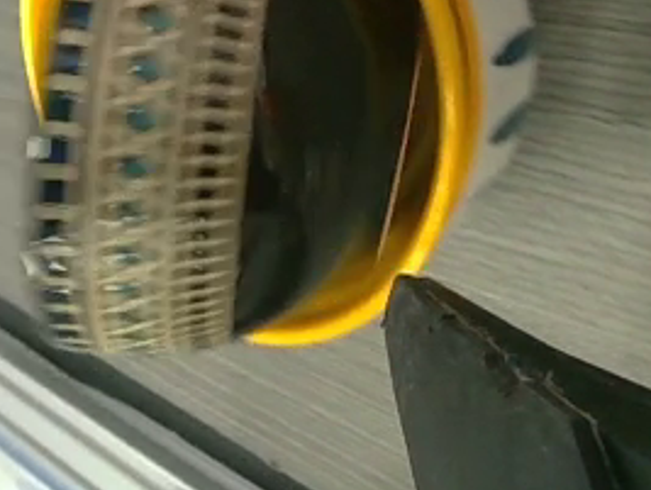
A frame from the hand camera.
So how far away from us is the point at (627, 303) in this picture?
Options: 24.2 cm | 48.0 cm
24.2 cm
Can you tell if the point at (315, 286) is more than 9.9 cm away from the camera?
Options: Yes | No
Yes
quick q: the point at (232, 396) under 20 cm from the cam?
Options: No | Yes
No
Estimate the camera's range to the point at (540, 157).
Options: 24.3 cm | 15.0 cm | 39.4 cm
24.3 cm
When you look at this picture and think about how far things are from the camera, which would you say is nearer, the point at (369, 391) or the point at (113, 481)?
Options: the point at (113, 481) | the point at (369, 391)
the point at (369, 391)
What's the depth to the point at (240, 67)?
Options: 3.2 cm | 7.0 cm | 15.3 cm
15.3 cm
